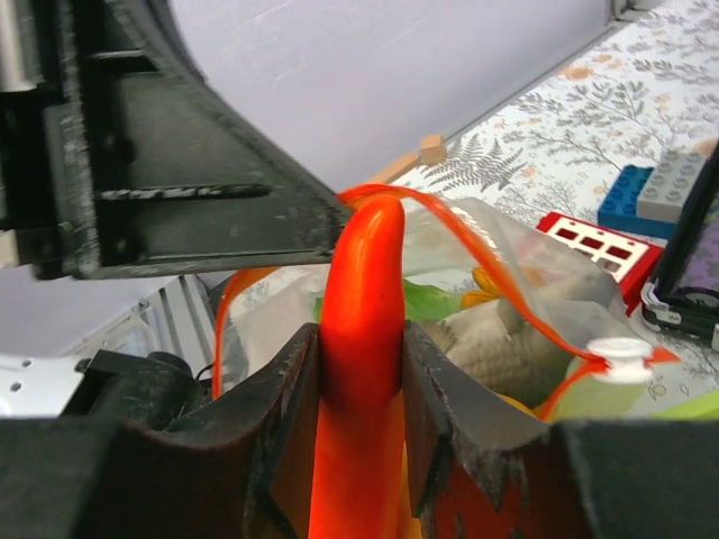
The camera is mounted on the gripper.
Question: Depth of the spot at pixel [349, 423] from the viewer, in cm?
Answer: 13.3cm.

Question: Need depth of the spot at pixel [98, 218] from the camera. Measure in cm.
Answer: 13.5cm.

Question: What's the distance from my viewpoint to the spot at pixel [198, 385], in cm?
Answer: 33.2cm.

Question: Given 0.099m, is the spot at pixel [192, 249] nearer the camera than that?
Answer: Nope.

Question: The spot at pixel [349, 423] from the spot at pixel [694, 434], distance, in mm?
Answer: 108mm.

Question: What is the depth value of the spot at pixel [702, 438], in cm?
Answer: 3.2cm.

